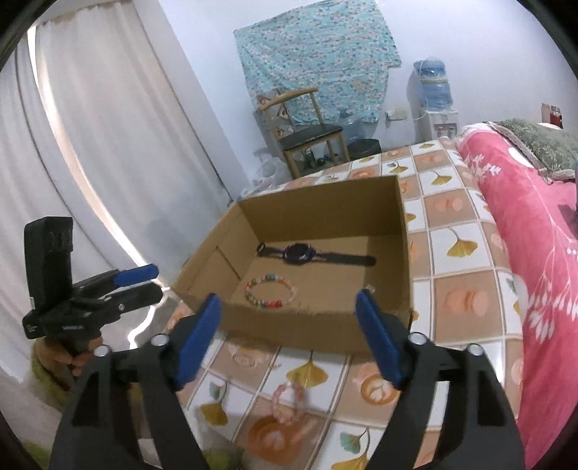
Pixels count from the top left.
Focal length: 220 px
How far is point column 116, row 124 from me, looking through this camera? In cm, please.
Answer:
Estimated at 95.8 centimeters.
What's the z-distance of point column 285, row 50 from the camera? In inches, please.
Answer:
About 52.8 inches.
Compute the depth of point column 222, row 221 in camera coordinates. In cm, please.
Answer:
Estimated at 38.0 centimeters.
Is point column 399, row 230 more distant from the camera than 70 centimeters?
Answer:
No.
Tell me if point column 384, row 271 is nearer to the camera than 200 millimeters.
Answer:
No.
